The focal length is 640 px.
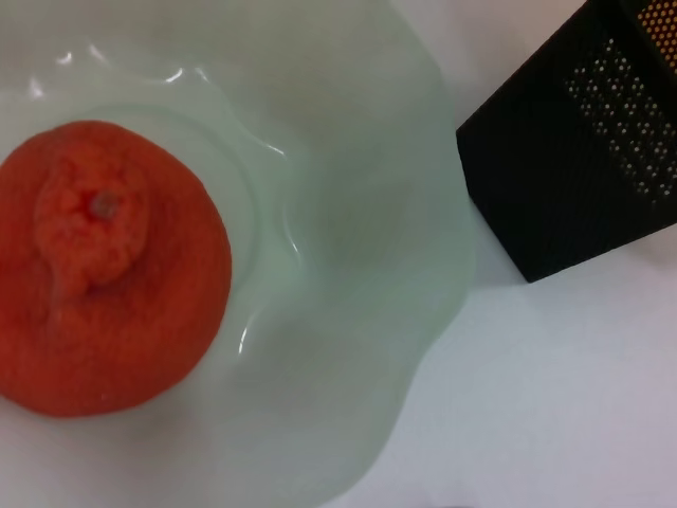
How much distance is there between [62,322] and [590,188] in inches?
6.82

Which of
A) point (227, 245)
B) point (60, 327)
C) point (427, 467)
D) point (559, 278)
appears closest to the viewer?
point (60, 327)

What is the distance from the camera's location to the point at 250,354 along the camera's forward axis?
0.757 feet

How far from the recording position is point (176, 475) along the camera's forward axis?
7.58 inches

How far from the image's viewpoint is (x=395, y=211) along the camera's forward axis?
0.756 feet

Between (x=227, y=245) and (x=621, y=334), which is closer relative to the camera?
(x=227, y=245)

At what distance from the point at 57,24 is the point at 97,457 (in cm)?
15.2

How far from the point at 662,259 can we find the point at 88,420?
257 mm

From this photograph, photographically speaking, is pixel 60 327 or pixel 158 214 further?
pixel 158 214

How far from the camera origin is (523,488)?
251 millimetres

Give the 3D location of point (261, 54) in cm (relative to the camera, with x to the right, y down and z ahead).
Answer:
(-2.7, -7.8, 25.0)

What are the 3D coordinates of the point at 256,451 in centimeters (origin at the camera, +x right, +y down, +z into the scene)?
(-2.2, 5.9, 19.4)

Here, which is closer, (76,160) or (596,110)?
(76,160)

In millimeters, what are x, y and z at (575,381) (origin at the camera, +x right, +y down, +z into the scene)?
(102, 52, 271)

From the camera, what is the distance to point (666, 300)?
0.977 feet

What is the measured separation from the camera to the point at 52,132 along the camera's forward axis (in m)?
0.190

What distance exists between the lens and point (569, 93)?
213 millimetres

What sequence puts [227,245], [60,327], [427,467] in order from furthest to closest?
[427,467], [227,245], [60,327]

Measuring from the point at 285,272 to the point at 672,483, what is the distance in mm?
184

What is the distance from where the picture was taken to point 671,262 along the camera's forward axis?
0.305 m

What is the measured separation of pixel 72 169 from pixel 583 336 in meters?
0.215

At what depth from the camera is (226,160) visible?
252mm
